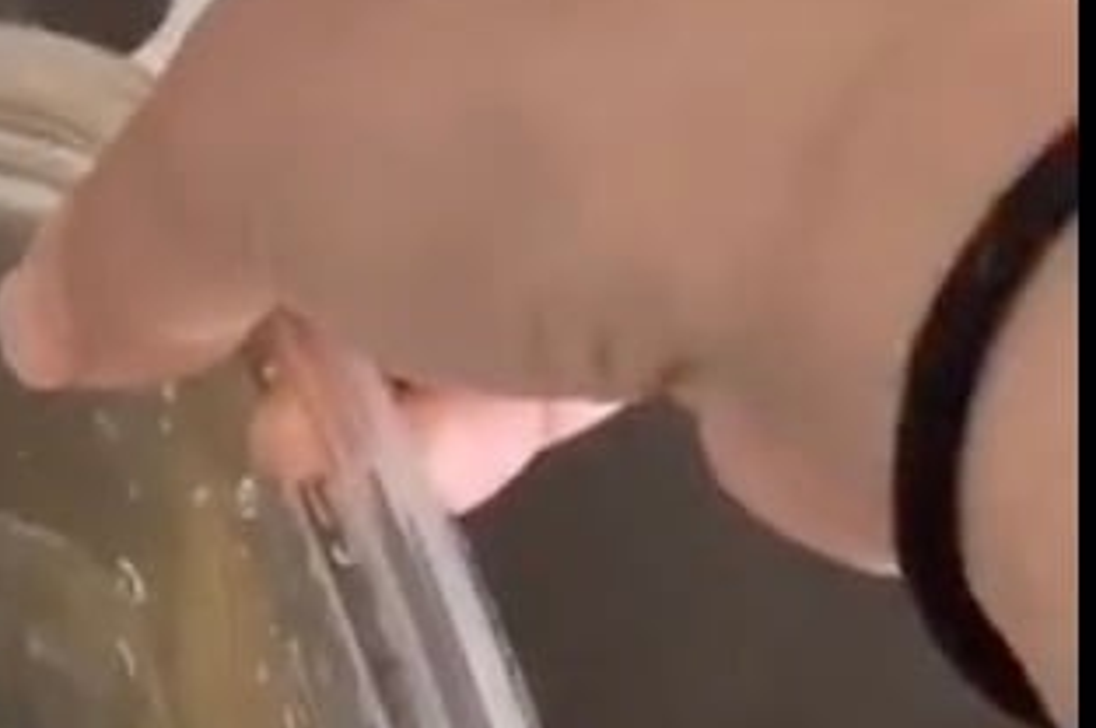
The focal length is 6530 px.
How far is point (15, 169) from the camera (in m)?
0.63
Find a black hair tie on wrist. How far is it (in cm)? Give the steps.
Pixel: (950, 421)
Endpoints: (943, 652), (1076, 120)
Apparent span = √((1076 − 943)² + (652 − 120)²) = 548 px
Physical span ≈ 4.1 cm
Depth = focal length × physical span ÷ apparent span = 6530 × 4.1 ÷ 548 = 48.9 cm
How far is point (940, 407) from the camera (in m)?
0.49
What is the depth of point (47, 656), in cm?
68.2
